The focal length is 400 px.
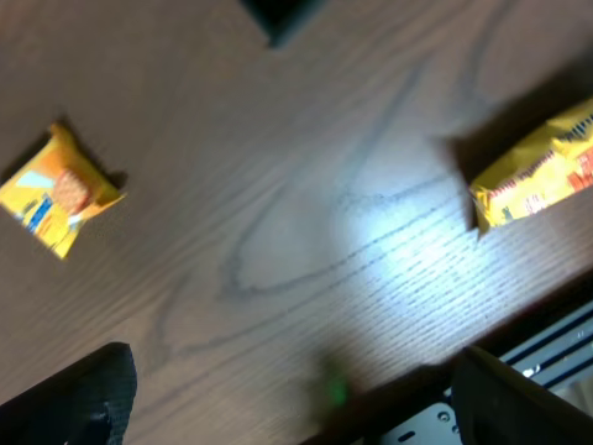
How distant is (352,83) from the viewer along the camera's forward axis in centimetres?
24.6

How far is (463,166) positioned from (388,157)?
0.166 ft

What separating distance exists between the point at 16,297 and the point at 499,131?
372mm

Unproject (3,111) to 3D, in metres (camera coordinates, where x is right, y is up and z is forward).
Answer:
(-0.189, 0.071, 0.254)

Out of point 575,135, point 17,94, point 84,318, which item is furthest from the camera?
point 84,318

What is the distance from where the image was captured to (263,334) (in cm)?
32.1

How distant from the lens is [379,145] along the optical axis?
261 millimetres

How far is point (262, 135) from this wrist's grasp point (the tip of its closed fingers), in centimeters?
18.7

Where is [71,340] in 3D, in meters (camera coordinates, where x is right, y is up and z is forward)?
(-0.186, -0.097, 0.326)

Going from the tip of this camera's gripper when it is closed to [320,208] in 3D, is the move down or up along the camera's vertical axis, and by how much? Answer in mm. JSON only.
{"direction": "up", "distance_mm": 44}

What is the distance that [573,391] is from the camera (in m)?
0.328

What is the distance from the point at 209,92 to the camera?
0.815 feet

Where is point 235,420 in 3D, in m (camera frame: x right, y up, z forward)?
(-0.055, -0.179, 0.360)

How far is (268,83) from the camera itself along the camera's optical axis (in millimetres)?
246

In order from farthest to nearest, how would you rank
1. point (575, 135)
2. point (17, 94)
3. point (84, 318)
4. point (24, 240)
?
1. point (84, 318)
2. point (24, 240)
3. point (17, 94)
4. point (575, 135)

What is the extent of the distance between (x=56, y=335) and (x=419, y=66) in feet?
1.114

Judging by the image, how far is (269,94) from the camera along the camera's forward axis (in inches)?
9.79

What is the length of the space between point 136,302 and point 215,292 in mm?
64

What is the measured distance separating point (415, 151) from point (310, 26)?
101 millimetres

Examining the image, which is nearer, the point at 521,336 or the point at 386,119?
the point at 386,119

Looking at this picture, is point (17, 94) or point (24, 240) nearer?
point (17, 94)

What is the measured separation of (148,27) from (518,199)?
239 mm

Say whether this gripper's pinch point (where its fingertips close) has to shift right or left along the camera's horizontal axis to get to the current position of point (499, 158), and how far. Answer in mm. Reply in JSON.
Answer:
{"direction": "right", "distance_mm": 123}

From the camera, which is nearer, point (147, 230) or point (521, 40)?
point (521, 40)

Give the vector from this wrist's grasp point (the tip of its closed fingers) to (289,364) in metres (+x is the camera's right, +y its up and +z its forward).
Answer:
(-0.003, -0.084, 0.238)

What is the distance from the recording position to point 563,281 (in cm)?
29.9

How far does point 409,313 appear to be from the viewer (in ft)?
1.026
